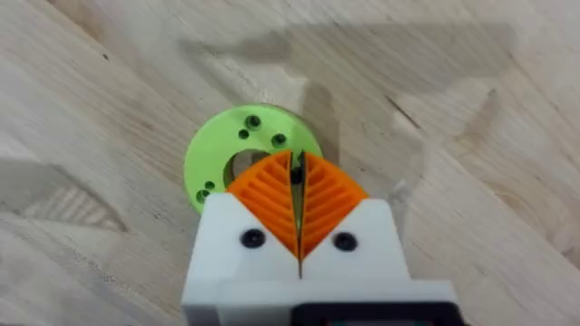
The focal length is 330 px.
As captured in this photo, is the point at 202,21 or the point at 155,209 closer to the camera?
the point at 202,21

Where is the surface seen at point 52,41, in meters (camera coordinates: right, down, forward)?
(-0.158, -0.077, 0.216)

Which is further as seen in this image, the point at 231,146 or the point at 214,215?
the point at 231,146

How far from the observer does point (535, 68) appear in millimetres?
213

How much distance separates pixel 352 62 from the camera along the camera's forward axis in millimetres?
215

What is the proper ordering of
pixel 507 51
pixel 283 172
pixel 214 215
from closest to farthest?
pixel 214 215
pixel 283 172
pixel 507 51

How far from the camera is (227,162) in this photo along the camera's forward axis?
20.0 centimetres

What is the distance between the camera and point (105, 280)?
0.248 meters

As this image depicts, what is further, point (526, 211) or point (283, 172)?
point (526, 211)

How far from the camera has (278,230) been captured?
0.491ft

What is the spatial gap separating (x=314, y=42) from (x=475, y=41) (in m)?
0.103

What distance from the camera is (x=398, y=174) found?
228 millimetres

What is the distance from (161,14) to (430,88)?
0.180 metres

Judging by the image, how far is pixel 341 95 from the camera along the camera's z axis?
0.718 feet

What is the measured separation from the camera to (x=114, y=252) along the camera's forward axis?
9.58 inches

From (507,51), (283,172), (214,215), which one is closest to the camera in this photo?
(214,215)

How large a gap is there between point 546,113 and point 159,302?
30.3 cm

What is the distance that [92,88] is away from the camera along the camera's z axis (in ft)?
0.726

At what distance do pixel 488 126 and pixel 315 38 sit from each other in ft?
0.421

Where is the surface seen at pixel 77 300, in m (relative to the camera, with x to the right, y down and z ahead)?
(-0.165, 0.108, 0.252)

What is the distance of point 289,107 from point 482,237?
0.165 m

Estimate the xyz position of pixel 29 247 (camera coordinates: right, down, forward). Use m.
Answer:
(-0.195, 0.066, 0.244)

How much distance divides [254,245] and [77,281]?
0.633 feet
